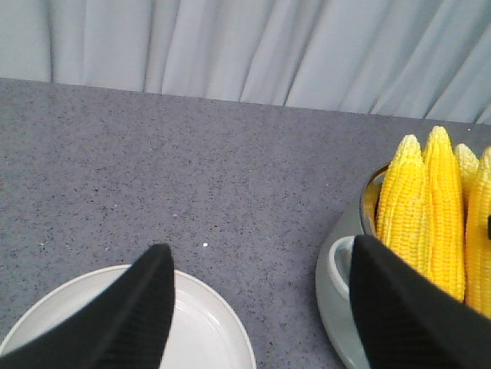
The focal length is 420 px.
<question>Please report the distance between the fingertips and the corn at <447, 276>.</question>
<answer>about 32.4 centimeters</answer>
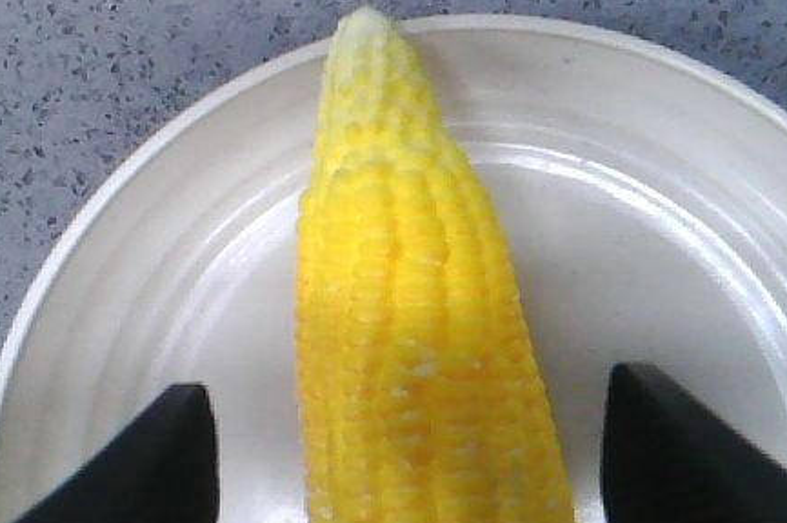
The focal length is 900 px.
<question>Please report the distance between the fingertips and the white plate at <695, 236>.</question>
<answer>about 9.9 centimeters</answer>
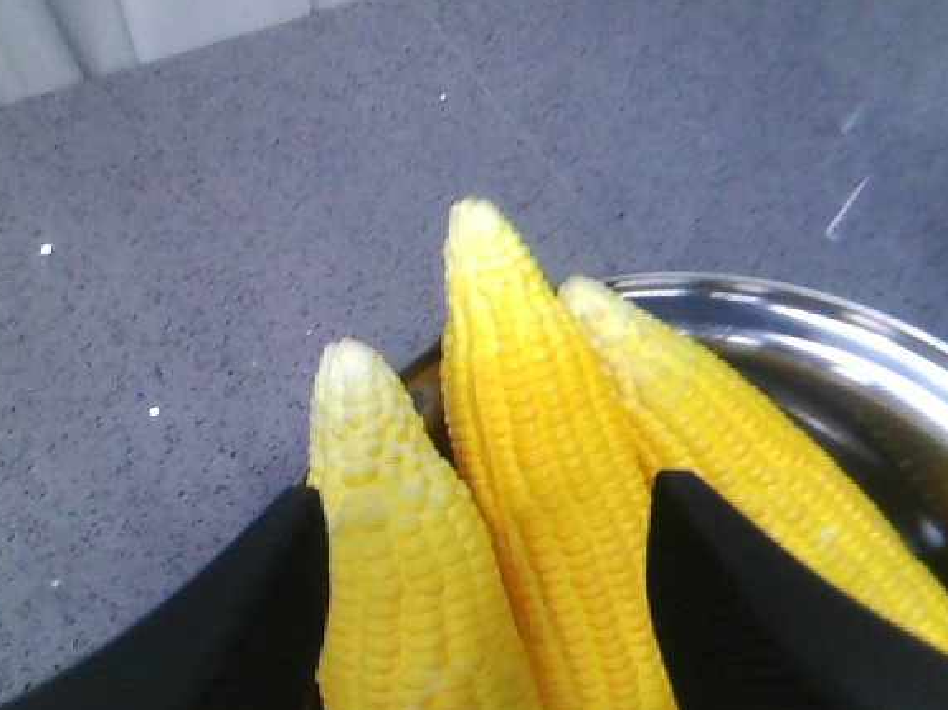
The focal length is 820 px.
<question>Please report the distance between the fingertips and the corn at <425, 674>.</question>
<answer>about 6.5 centimeters</answer>
